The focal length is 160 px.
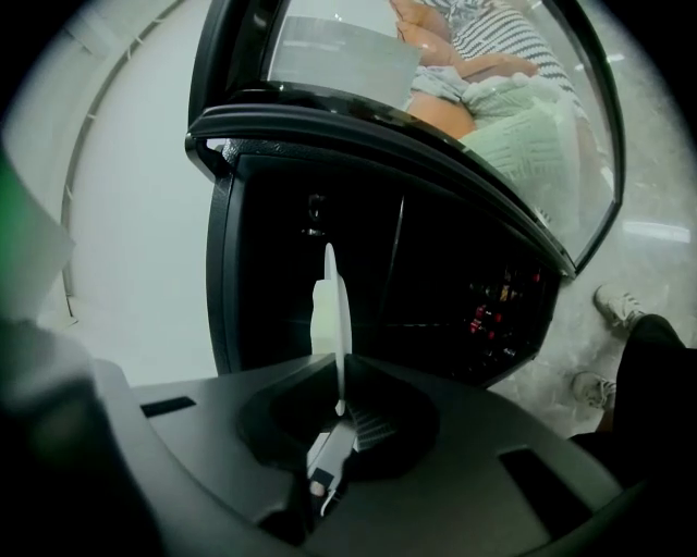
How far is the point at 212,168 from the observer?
107 mm

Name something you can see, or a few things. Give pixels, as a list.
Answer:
- white plate (342, 310)

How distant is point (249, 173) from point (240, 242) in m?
0.06

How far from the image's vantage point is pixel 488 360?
0.37 m

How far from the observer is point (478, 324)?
50.4 cm

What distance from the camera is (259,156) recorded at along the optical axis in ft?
0.39

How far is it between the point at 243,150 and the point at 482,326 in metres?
0.76

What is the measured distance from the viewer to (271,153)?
4.77 inches

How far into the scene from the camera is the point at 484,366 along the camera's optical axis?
0.35 m

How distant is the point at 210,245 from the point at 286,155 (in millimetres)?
109

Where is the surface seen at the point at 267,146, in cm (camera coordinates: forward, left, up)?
(11.8, 7.4, 11.9)

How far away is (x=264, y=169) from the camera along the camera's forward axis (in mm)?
124

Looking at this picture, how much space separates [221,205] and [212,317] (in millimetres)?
111

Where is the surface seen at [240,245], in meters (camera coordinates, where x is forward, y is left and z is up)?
(0.135, 0.100, 0.029)

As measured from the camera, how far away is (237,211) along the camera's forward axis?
126 millimetres
